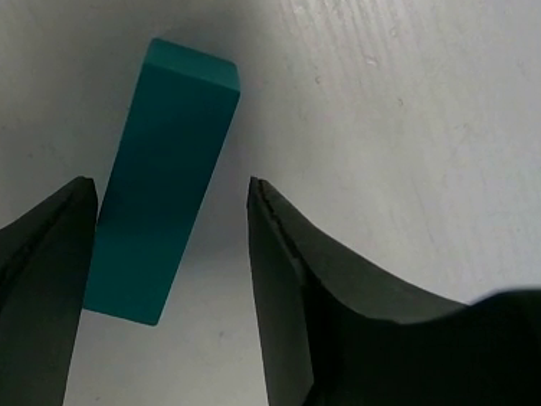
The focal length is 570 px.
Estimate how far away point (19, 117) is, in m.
0.164
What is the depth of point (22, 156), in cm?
16.9
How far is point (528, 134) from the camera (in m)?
0.163
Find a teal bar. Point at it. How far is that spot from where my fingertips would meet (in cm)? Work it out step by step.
Where the fingertips would meet: pixel (170, 193), depth ≈ 14.9 cm
Teal bar: pixel (186, 97), depth ≈ 13.6 cm
Forward = object depth − fingertip depth = 13.6 − 14.9 = -1.3 cm
Right of the fingertips ≈ 0.4 cm
Down from the fingertips ≈ -2.5 cm
Total distance = √(forward² + right² + down²) = √((-1.3)² + 0.4² + (-2.5)²) = 2.8 cm
